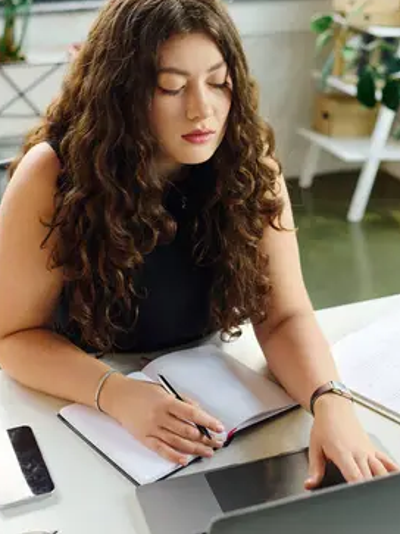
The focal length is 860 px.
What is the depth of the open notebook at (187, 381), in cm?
120.1
